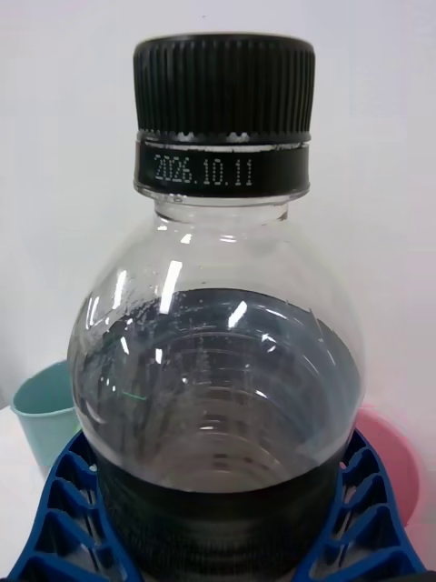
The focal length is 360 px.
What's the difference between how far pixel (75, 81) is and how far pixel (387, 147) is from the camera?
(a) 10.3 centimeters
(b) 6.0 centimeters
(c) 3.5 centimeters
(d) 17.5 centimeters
d

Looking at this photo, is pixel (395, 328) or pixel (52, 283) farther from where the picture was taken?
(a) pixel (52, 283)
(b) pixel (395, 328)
a

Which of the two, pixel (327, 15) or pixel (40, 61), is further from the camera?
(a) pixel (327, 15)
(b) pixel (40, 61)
b

